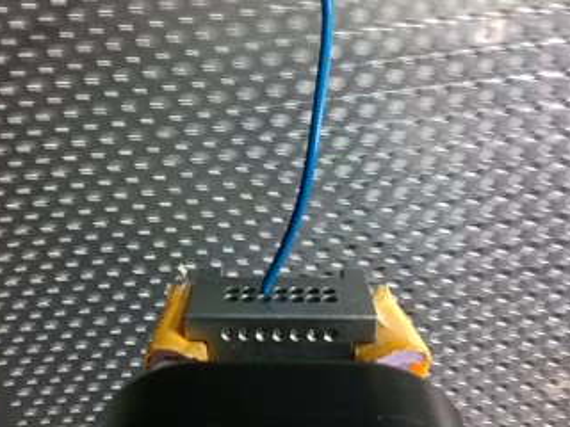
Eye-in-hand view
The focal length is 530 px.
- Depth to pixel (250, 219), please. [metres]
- Approximately 0.394 m.
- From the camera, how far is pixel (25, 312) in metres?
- Approximately 0.417 m.
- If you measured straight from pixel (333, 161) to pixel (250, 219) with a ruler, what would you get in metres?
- Approximately 0.074 m.
